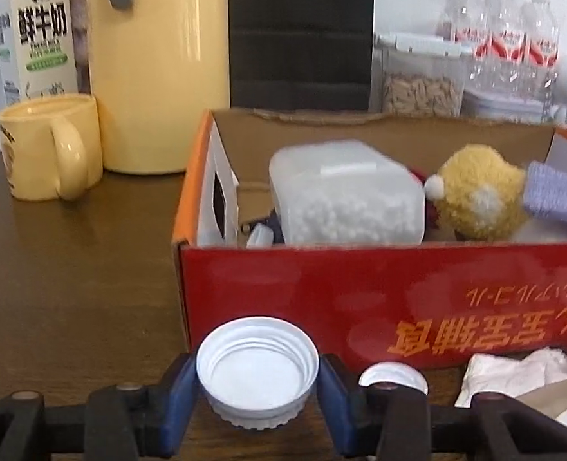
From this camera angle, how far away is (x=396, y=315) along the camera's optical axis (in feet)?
0.633

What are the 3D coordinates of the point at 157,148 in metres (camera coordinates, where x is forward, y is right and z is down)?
(0.425, -0.115, -0.076)

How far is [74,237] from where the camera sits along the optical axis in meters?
0.327

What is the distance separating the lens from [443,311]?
0.195 m

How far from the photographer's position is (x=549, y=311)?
20.4 centimetres

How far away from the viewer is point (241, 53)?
1.759ft

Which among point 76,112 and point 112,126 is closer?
point 76,112

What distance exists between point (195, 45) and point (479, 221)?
28.6 centimetres

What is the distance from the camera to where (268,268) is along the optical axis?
176 millimetres

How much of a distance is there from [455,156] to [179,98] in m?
0.248

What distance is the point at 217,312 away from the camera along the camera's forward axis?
0.184m

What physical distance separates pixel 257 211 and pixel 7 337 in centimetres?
20.4

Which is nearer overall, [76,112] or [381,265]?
[381,265]

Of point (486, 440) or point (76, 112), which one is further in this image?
point (76, 112)

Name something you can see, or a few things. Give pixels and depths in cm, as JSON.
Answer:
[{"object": "red cardboard box", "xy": [450, 313], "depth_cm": 19.6}, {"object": "wide open-side-up lid", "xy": [258, 381], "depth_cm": 13.9}]

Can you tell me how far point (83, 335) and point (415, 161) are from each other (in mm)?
302

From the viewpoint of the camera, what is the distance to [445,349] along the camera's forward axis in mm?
207

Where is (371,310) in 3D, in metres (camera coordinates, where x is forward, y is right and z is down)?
(0.190, 0.036, 0.032)
